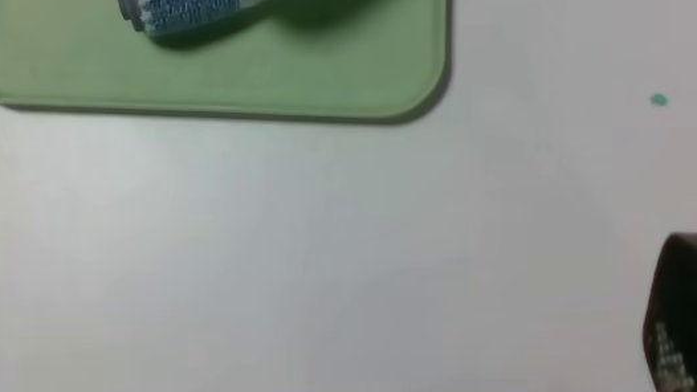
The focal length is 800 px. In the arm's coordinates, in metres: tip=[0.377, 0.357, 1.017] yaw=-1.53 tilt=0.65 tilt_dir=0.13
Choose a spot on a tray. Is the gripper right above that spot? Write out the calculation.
Tray: at (49, 53)
Where the gripper would land: (323, 311)
Offset right in the picture ≈ -0.145 m
Offset up in the picture ≈ 0.136 m
Picture right, in the arm's axes = (cos(yaw), sin(yaw)) = (cos(-1.53), sin(-1.53)) = (0.041, -0.999)
Picture up, in the arm's axes = (-sin(yaw), cos(yaw)) = (0.999, 0.041)
Move = offset right × picture right + offset up × picture up = -0.145 × (0.041, -0.999) + 0.136 × (0.999, 0.041) = (0.130, 0.150) m
Target = tip + move = (0.377, 0.357) + (0.130, 0.150) = (0.507, 0.507) m
Distance to move = √(0.130² + 0.150²) = 0.198 m
Lined up (within 0.02 m)? 0.198 ≥ 0.02, so no
